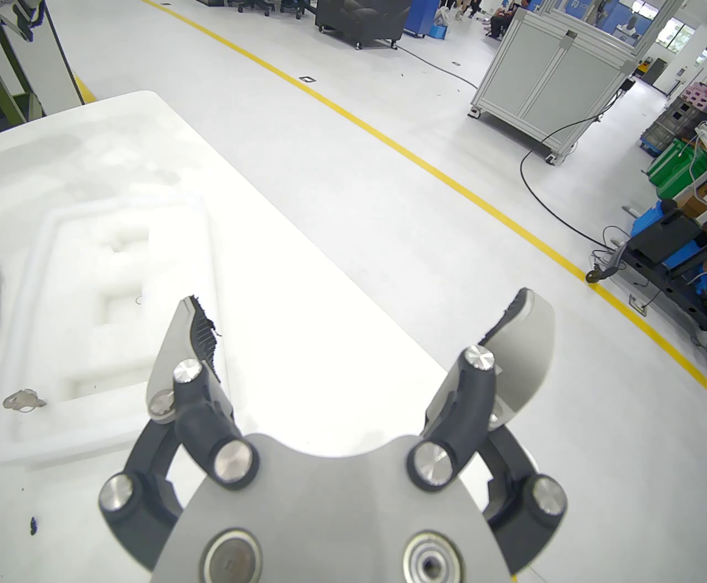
please estimate depth for the tray located at (x=83, y=419)
A) 138.9 cm
B) 40.6 cm
C) 22.0 cm
D) 75.1 cm
C
Check which of the surface at (x=101, y=452) and the surface at (x=178, y=265) is farther from the camera.
A) the surface at (x=101, y=452)
B) the surface at (x=178, y=265)
B
I need to know which is nearer the camera, the surface at (x=606, y=57) or the surface at (x=480, y=361).
A) the surface at (x=606, y=57)
B) the surface at (x=480, y=361)
B
depth of the surface at (x=142, y=438)
A) 4.5 cm
B) 2.6 cm
C) 7.6 cm
D) 1.6 cm
C
Distance, the tray located at (x=83, y=419) to the surface at (x=480, y=361)?
A) 18.4 cm
B) 32.2 cm
B
nearer the camera? the surface at (x=293, y=114) or the surface at (x=574, y=468)
A) the surface at (x=293, y=114)
B) the surface at (x=574, y=468)
B
